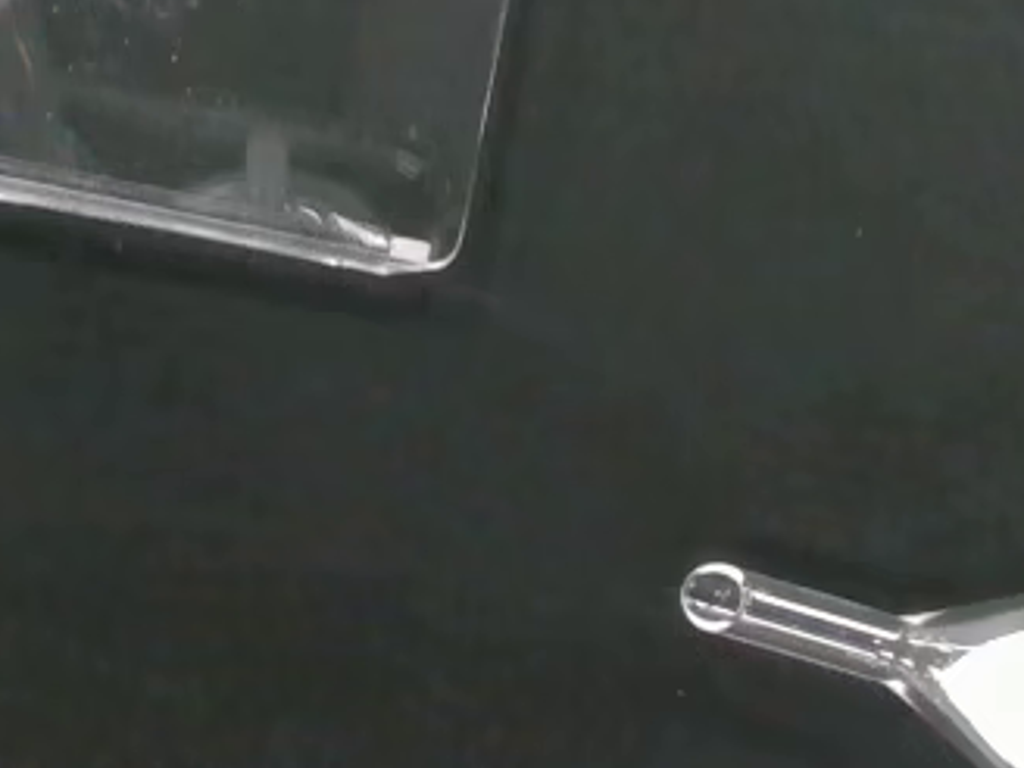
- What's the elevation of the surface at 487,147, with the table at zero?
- 0.0 cm.
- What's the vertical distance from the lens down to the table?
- 33.1 cm.
